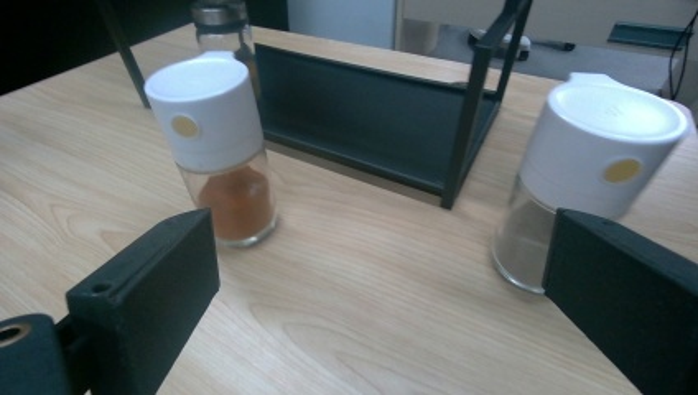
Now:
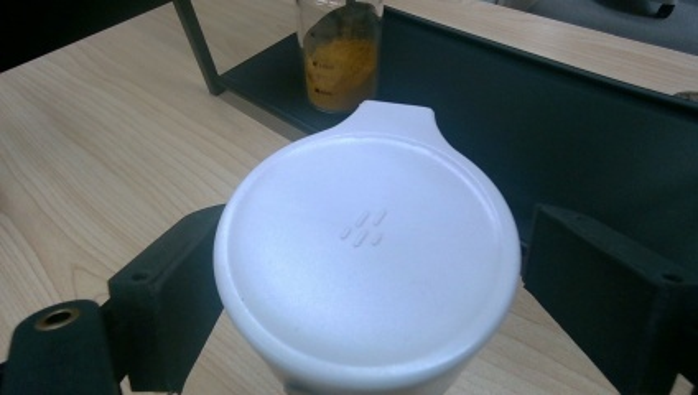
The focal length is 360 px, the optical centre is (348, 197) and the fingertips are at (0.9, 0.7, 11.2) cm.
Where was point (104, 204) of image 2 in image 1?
[69, 173]
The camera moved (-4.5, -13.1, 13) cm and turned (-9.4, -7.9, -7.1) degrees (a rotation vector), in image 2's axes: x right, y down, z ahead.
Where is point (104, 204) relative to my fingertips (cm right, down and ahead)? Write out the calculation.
In image 1: (69, 173)
Lens distortion: small
With the camera's turn undone = (69, 173) rotated by (9.4, 7.9, 7.1) degrees = (142, 88)
Shift in y = 88 - 204 = -116 px
Pixels from centre = 88 - 197 = -109 px
Depth = (focal length × move down - pixels from centre × move ahead) / shift = (360 × (-13.1) - (-109) × 13) / (-116) = (-4716 - (-1417)) / (-116) = -3299 / (-116) = 28.4 cm
Right of the camera ≈ -19.5 cm
Down from the camera ≈ 0.6 cm
From the fingertips = (right, down, depth) - fingertips = (-19.5, 0.6, 28.4) - (0.9, 0.7, 11.2) = (-20.4, -0.1, 17.2) cm
Between the fingers? no
